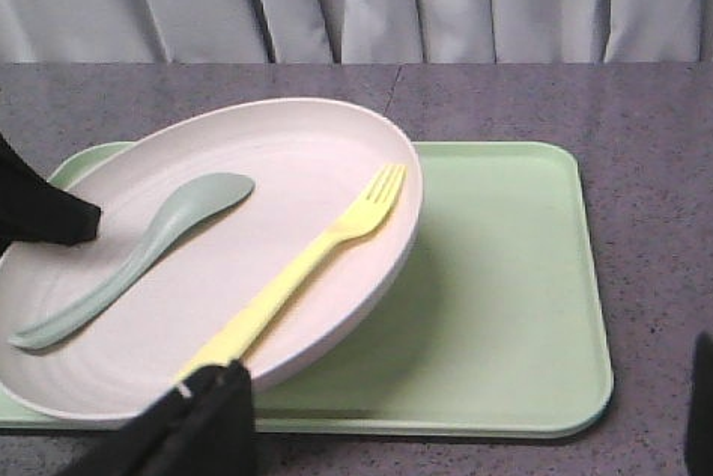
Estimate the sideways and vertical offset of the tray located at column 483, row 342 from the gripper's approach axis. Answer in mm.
right by 13, down by 136
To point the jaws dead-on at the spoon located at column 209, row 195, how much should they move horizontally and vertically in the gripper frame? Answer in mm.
left by 149, down by 77
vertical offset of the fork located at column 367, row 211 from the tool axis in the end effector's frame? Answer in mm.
down by 70
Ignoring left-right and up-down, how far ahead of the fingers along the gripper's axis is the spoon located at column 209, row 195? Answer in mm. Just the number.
318
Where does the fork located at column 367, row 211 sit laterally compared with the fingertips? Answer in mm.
left by 50
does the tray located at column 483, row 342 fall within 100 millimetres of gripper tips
No.
